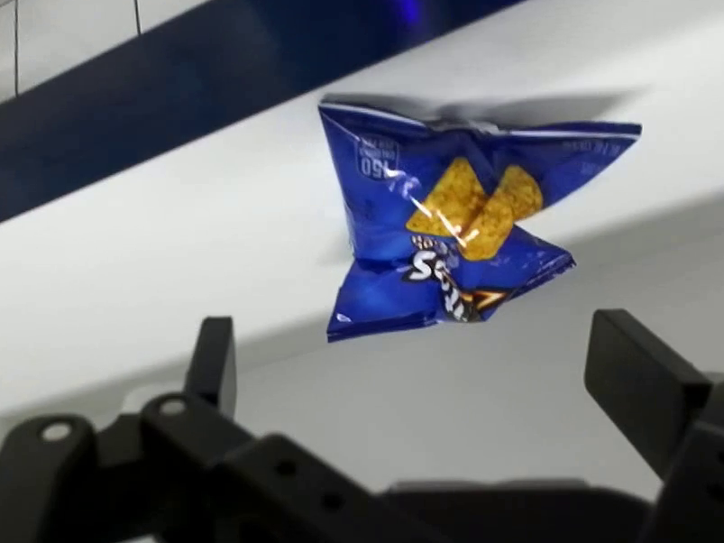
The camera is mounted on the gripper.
Find the distance between pixel column 4, row 403 and the camera. [inches] Digits only.
Answer:
21.2
I'd like the distance from the camera to pixel column 271, row 483. [inches] Digits only.
Answer:
3.4
depth from camera for pixel column 355, row 91
[inches] Digits only.
Answer:
10.7
Estimate how far from the lens pixel column 590, row 240 is. [inches] Digits only.
Answer:
18.5
Q: distance between pixel column 271, row 483 and pixel column 72, row 147 (inches)? Digits only.
Answer:
10.2
Is pixel column 363, row 168 more than 8 in from where the picture was taken? True or false?
Answer:
True
Is pixel column 72, row 147 farther from the camera than pixel column 499, row 336, or is it the other way around?
Answer:
pixel column 499, row 336
How long would a straight line from pixel column 355, row 91 to pixel column 590, row 240 be (inches)? Digits only.
Answer:
10.2
